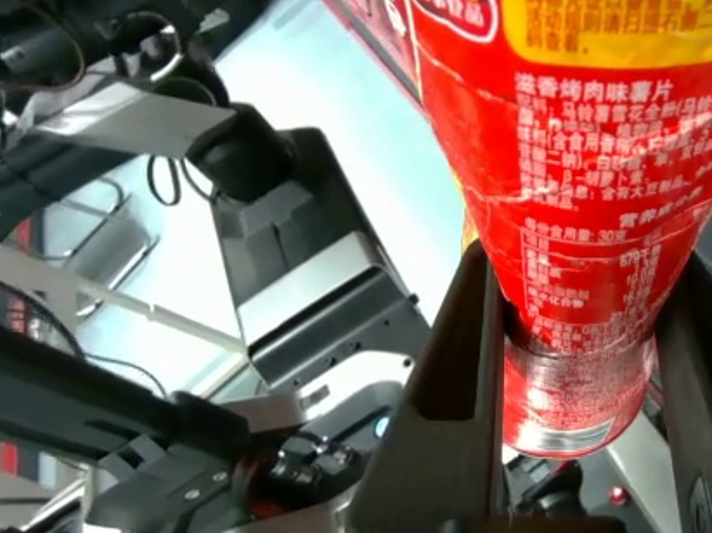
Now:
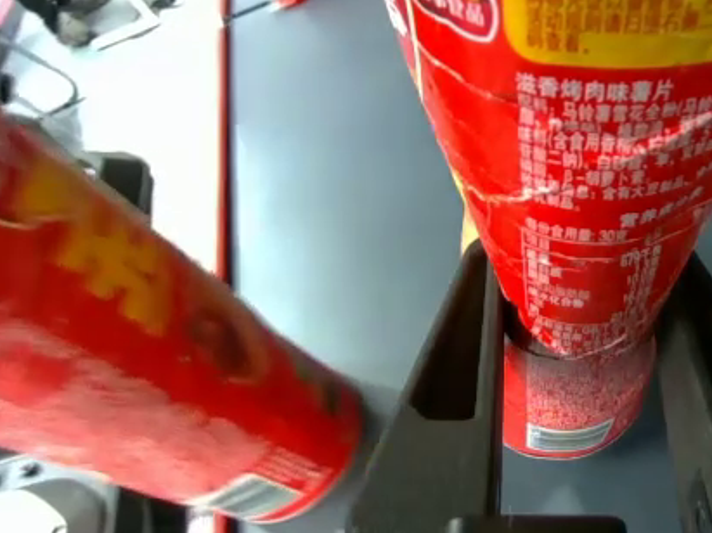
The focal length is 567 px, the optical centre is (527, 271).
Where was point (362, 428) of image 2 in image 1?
hidden
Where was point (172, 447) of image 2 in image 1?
hidden
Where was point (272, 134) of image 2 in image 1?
hidden
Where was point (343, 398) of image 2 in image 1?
hidden
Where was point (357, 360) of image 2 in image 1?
hidden
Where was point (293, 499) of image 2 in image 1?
hidden
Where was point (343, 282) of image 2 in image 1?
hidden
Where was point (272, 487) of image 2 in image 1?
hidden
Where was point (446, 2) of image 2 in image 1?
on the gripper
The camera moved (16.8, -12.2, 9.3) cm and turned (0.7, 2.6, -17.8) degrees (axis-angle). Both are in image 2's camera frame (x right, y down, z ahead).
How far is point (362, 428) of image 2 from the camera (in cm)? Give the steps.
Same point in image 1: hidden, so can't triangulate
Depth by eye ≈ 23.9 cm
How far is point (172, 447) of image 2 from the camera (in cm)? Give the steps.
Same point in image 1: hidden, so can't triangulate
Depth by eye ≈ 15.6 cm
